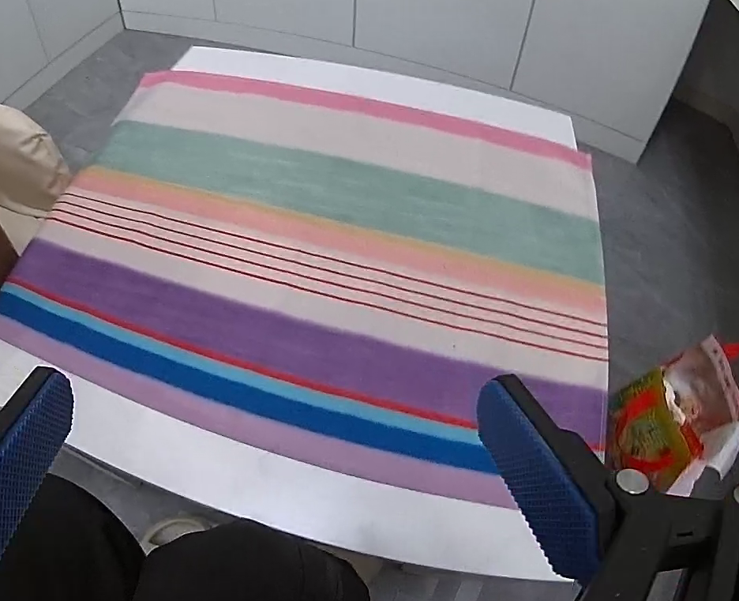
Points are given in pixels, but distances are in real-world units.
the spot at pixel (x=492, y=200) ↔ the spot at pixel (x=267, y=368) distance: 28cm
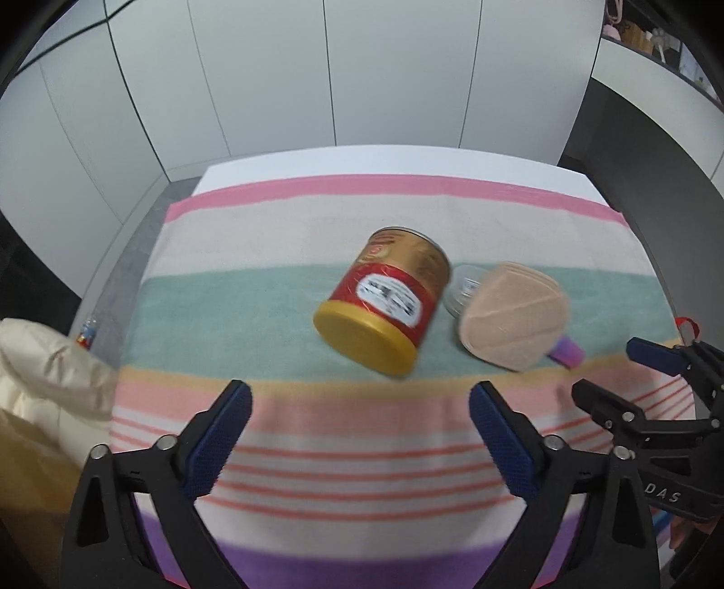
the spot at pixel (x=583, y=260) ↔ the spot at pixel (x=569, y=421) distance: 16cm
